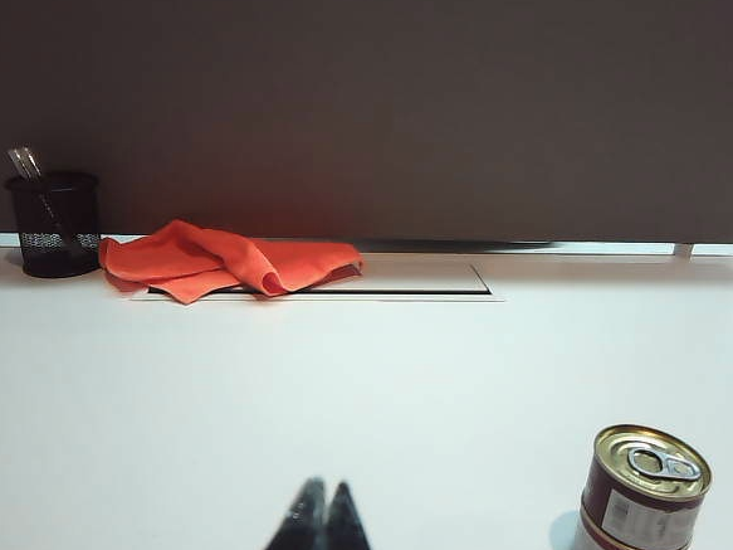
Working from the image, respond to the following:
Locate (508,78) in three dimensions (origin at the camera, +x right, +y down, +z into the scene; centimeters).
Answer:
(16.6, -22.9, 66.4)

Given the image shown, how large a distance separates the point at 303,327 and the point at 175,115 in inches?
11.79

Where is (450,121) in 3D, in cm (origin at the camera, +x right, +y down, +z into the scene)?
(10.1, -18.4, 68.1)

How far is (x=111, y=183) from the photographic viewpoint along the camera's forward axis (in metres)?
0.69

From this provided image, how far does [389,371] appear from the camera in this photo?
0.48 metres

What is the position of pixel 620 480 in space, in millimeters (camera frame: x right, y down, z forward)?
(120, 97, 267)

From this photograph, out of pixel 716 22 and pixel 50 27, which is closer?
pixel 50 27

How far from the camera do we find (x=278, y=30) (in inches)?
24.66

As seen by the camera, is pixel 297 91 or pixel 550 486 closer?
pixel 550 486

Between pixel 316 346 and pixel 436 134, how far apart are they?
12.50 inches

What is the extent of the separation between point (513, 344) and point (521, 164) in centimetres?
27.4

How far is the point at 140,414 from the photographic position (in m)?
0.42

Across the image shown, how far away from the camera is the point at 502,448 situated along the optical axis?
396 mm

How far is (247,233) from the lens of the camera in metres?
0.73

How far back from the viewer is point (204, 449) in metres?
0.39

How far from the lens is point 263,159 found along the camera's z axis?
2.254ft

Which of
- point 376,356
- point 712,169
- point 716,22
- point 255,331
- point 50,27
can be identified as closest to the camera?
point 376,356

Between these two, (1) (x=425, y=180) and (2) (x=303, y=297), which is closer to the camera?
(2) (x=303, y=297)

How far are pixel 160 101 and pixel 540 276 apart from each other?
49.0 cm

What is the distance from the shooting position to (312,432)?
406mm

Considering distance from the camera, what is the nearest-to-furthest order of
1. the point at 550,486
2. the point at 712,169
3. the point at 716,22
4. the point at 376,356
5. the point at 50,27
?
1. the point at 550,486
2. the point at 376,356
3. the point at 50,27
4. the point at 716,22
5. the point at 712,169

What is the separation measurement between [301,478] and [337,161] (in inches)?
16.71

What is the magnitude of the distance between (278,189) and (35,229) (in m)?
0.27
